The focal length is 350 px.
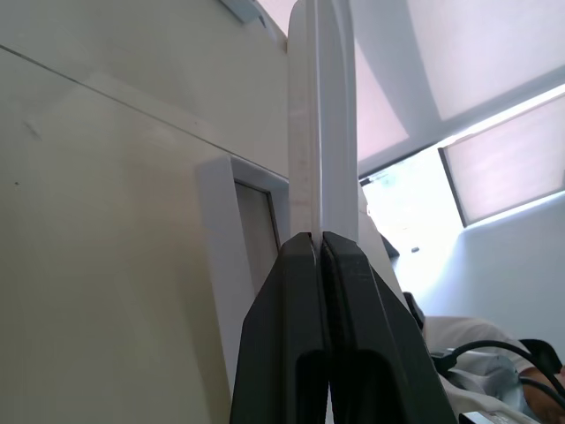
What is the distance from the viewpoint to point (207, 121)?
29.7cm

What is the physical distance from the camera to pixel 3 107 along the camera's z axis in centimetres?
14.8

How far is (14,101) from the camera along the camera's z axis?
15.3 centimetres

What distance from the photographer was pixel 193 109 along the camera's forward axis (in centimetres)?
28.6

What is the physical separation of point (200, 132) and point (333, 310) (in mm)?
239

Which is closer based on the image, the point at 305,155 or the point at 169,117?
the point at 305,155

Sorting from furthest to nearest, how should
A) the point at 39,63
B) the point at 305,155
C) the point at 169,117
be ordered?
the point at 169,117, the point at 39,63, the point at 305,155

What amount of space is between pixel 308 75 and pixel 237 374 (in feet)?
0.285

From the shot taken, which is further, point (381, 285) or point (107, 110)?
point (107, 110)

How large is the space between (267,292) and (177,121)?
0.721 ft

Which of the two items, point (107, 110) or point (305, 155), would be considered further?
point (107, 110)

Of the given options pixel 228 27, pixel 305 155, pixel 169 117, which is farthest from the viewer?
pixel 228 27

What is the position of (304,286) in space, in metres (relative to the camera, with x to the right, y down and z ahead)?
(0.004, 0.014, 0.068)

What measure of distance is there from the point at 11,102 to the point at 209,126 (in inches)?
6.13

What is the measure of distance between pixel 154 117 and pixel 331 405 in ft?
0.726

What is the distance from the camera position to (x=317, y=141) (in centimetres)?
10.2

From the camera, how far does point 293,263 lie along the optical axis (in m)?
0.075

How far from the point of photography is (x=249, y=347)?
0.201 ft

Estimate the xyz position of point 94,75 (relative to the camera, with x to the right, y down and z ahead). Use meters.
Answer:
(-0.111, -0.082, 0.203)

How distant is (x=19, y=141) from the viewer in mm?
148

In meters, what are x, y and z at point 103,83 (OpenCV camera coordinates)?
(-0.108, -0.079, 0.207)

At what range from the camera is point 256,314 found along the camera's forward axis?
66 millimetres
